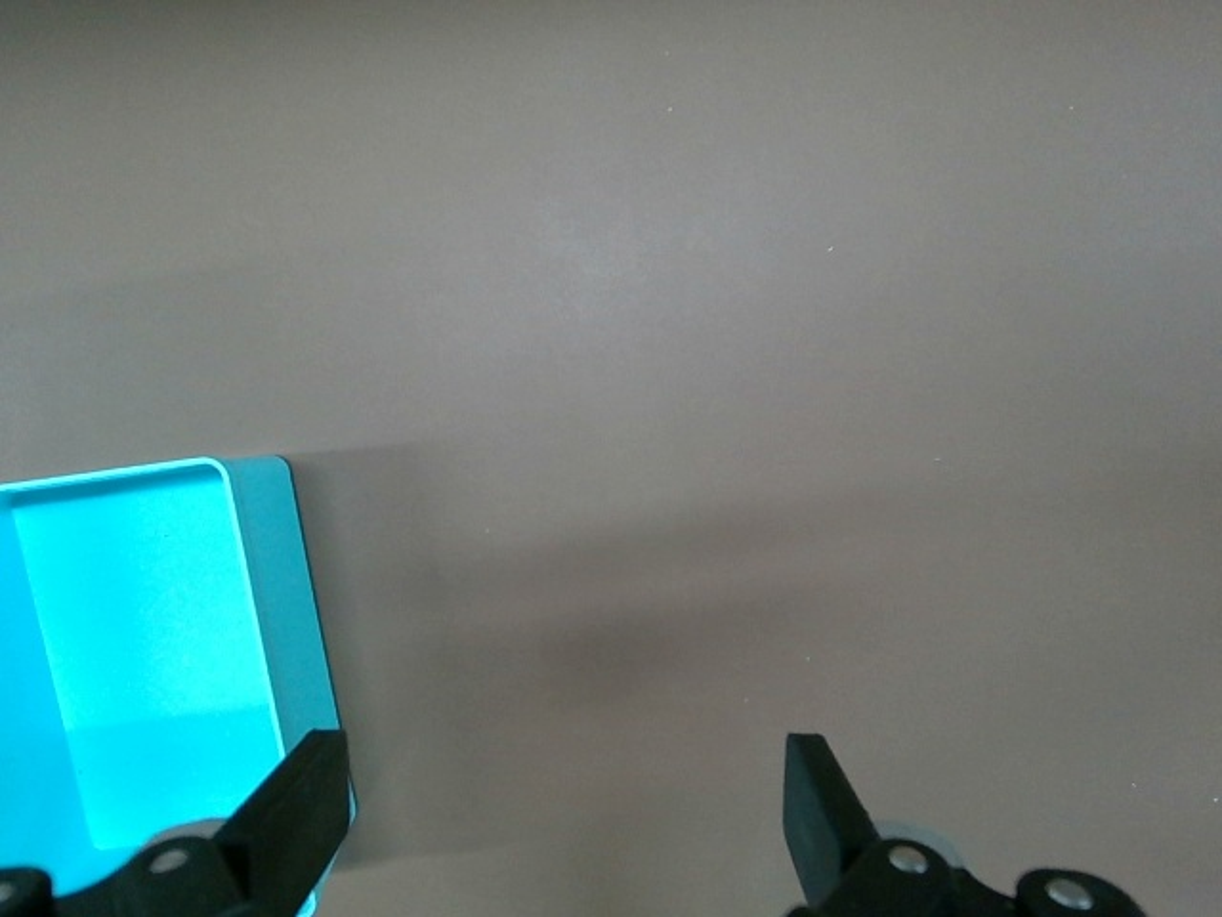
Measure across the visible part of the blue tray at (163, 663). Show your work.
Actual size ≈ 29.7 cm
Opposite edges: (124, 468), (173, 824)
Size in pixels = √((173 - 124)² + (824 - 468)²) = 359 px
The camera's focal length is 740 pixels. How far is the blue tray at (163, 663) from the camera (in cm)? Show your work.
Distance from the camera = focal length · actual size / size in pixels = 740 · 29.7 / 359 = 61.2 cm
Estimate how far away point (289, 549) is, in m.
0.542
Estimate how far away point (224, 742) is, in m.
0.595
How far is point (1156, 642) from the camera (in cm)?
56.9
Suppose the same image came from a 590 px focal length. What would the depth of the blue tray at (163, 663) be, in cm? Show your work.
Distance from the camera = focal length · actual size / size in pixels = 590 · 29.7 / 359 = 48.8 cm
